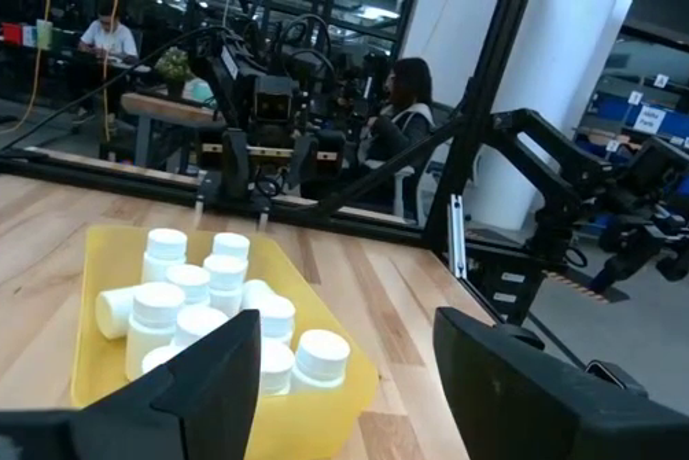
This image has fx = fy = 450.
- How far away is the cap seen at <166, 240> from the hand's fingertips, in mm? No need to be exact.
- Around 335 mm, I'd say.
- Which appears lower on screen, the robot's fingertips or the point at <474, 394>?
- In the photo, the point at <474, 394> appears lower than the robot's fingertips.
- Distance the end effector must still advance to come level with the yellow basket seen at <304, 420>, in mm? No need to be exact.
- 126 mm in the pointing direction.
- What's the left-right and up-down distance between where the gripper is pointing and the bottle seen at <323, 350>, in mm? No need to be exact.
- 3 mm left and 110 mm down, roughly.
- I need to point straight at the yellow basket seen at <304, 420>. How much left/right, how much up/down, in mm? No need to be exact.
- 16 mm left and 137 mm down.
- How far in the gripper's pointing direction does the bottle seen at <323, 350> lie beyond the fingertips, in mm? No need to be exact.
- Looks like 163 mm.
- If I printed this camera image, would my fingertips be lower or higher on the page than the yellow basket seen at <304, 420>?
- The fingertips are higher in the camera image.
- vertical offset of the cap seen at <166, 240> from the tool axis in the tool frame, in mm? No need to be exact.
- Shift 75 mm down.
